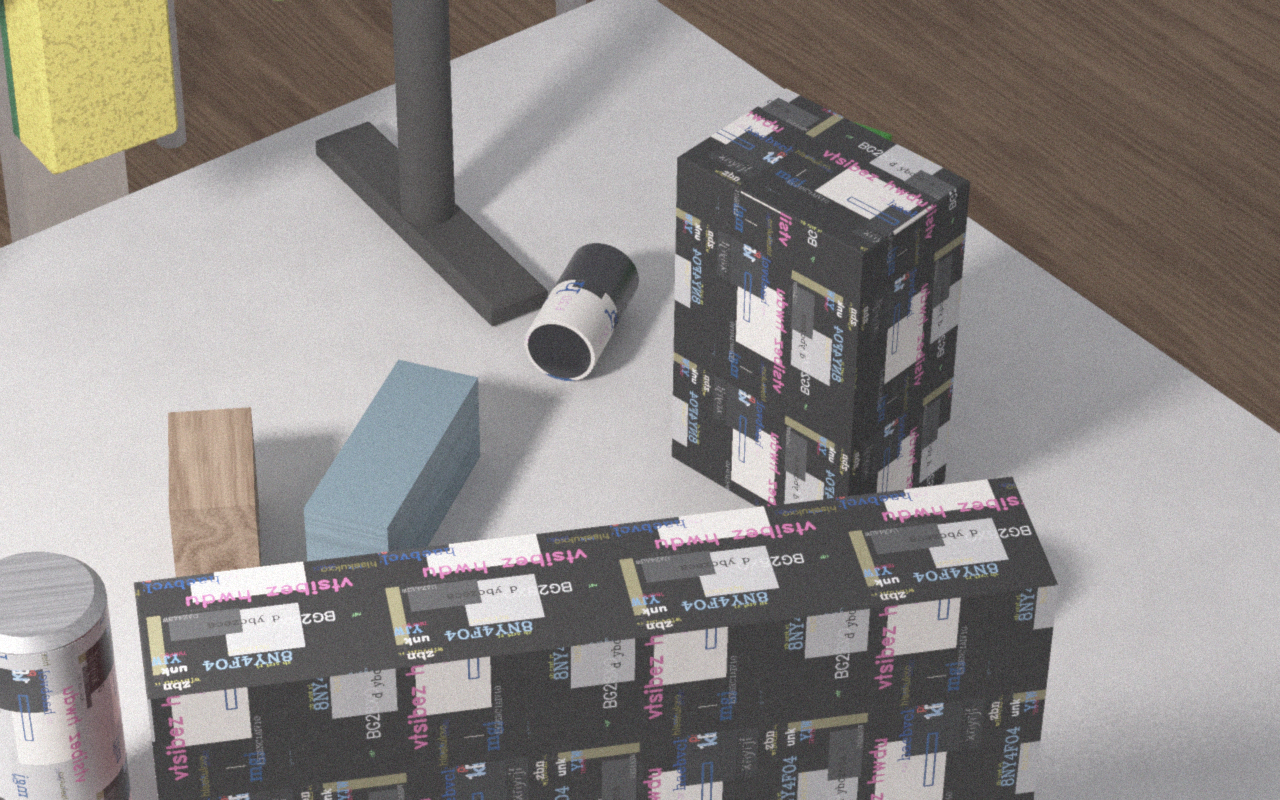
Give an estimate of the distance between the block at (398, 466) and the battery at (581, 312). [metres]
0.14 m
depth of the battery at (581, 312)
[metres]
1.51 m
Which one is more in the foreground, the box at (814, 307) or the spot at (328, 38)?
The box at (814, 307)
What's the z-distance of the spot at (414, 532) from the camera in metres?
1.42 m
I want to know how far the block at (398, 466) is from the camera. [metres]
1.41 m
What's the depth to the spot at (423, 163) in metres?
1.57 m
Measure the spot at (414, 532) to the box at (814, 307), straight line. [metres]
0.19 m
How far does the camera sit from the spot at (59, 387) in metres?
1.52 m
